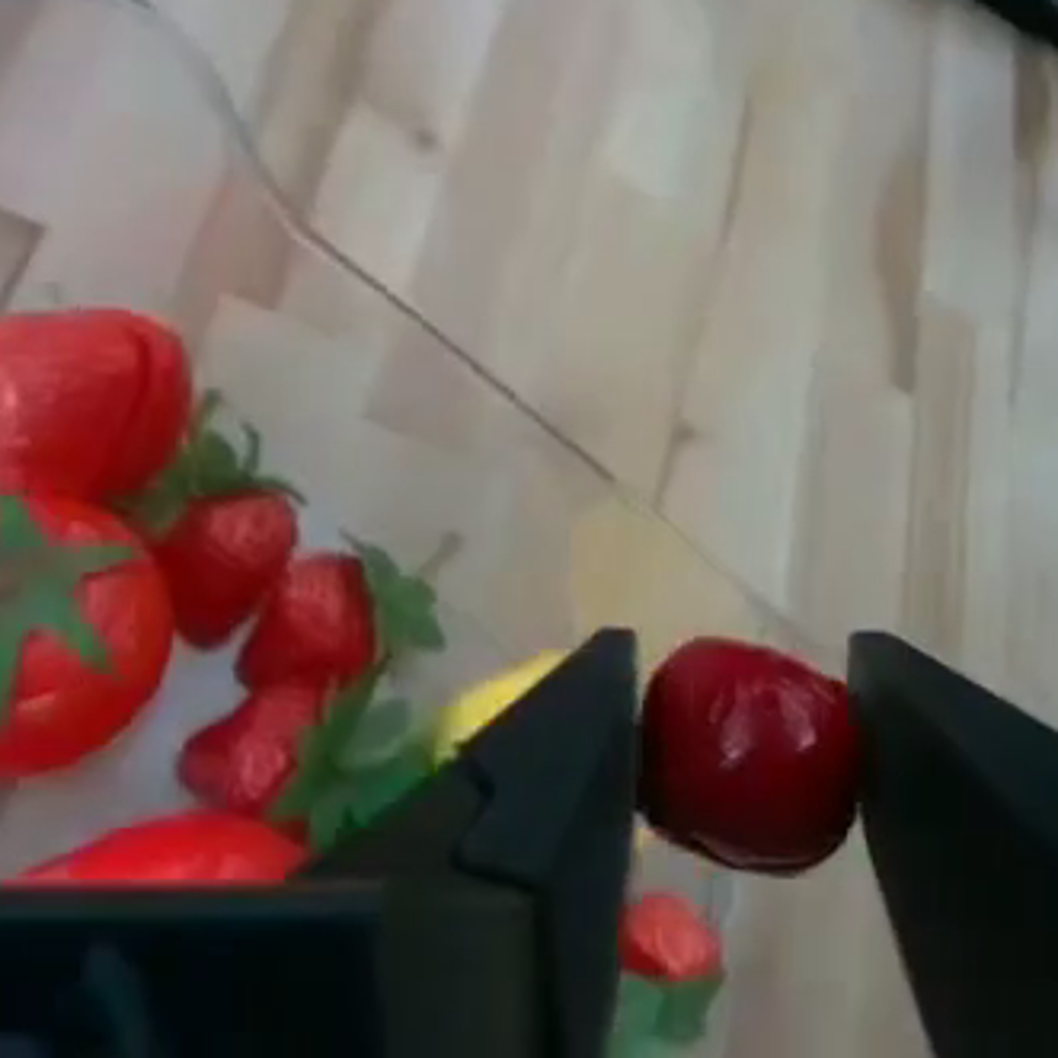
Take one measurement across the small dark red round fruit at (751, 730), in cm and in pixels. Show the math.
Physical size: about 2.0 cm
Edges: (736, 867), (761, 647)
Size in pixels = sqrt((761 - 736)^2 + (867 - 647)^2) = 221 px
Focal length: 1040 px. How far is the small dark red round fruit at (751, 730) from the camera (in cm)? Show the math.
Depth = focal length * physical size / size in pixels = 1040 * 2.0 / 221 = 9.4 cm
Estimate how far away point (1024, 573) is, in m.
0.369
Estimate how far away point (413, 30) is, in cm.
32.6
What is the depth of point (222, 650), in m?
0.241
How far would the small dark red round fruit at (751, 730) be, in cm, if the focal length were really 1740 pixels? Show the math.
Depth = focal length * physical size / size in pixels = 1740 * 2.0 / 221 = 15.7 cm
